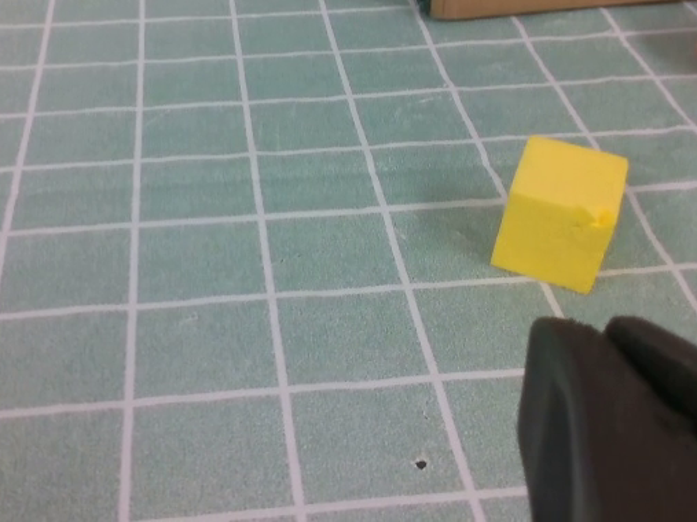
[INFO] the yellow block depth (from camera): 0.281 m
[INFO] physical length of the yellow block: 0.048 m
